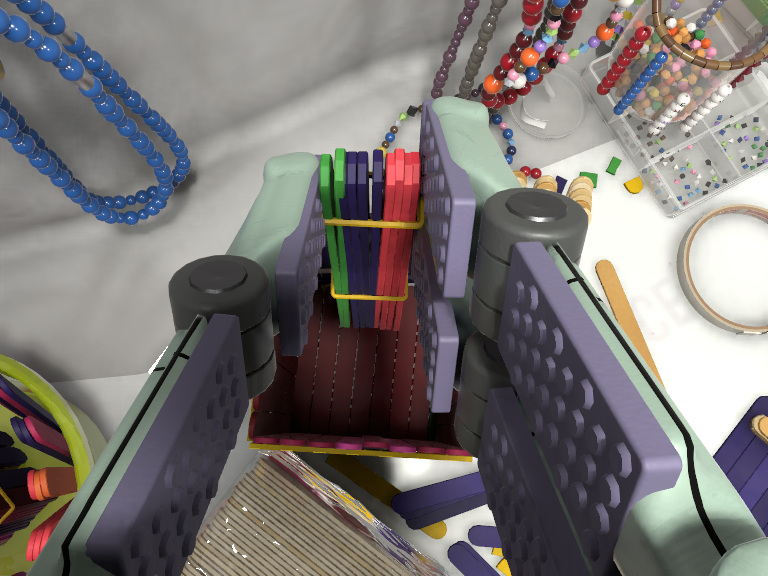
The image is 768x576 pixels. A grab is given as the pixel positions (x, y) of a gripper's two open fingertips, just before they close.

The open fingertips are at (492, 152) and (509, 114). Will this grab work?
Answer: No

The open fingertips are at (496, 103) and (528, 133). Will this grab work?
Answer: No

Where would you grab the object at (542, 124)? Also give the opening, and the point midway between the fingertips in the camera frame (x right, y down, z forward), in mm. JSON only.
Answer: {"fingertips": [[509, 144], [532, 100]], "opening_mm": 31, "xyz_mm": [80, -96, 370]}

